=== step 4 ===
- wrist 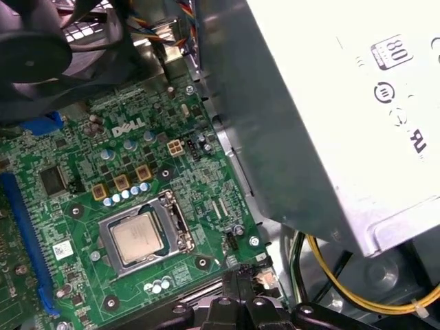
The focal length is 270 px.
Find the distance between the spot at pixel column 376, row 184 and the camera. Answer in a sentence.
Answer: The spot at pixel column 376, row 184 appears at a camera distance of 7.7 cm.
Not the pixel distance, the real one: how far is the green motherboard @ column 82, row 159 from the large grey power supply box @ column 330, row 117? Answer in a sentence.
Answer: The distance separating the green motherboard @ column 82, row 159 and the large grey power supply box @ column 330, row 117 is roughly 19.6 cm.
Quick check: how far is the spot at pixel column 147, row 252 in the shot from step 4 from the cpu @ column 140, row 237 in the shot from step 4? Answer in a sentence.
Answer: Between the spot at pixel column 147, row 252 in the shot from step 4 and the cpu @ column 140, row 237 in the shot from step 4, the distance is 1.2 cm.
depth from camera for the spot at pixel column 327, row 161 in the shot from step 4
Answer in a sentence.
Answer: The spot at pixel column 327, row 161 in the shot from step 4 lies at roughly 7.8 cm from the camera.
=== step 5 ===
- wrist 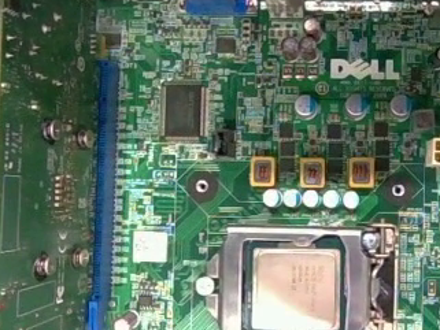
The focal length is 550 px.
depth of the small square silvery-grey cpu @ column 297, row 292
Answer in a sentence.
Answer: From where the picture was taken, the small square silvery-grey cpu @ column 297, row 292 is about 19.8 cm away.
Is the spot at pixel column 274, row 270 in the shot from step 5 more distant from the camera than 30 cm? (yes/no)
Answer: No.
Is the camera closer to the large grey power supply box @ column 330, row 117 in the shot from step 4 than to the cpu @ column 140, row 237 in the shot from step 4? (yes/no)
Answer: Yes.
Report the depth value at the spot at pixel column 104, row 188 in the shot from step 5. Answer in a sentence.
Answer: Along the camera's viewing axis, the spot at pixel column 104, row 188 in the shot from step 5 is 21.0 cm out.
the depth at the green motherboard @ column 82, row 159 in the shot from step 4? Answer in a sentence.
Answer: The distance from the camera to the green motherboard @ column 82, row 159 in the shot from step 4 is 21.5 cm.
